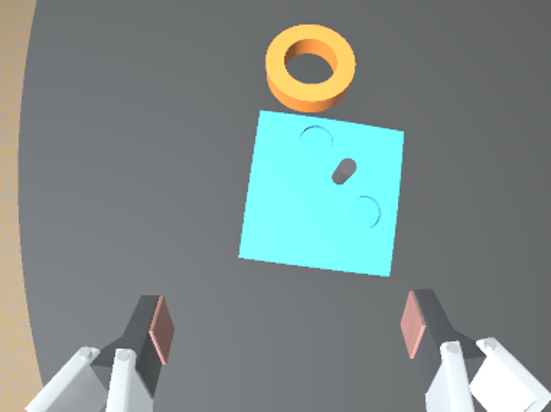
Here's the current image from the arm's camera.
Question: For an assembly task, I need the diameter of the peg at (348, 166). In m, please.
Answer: ~0.01 metres

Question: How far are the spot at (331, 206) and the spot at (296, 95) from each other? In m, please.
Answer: ~0.07 metres

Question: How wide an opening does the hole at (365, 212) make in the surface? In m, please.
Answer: ~0.02 metres

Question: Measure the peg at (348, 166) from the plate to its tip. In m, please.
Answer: ~0.03 metres

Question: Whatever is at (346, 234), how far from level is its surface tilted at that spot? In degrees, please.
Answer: ~0°

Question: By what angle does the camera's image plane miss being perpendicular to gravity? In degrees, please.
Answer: ~6°

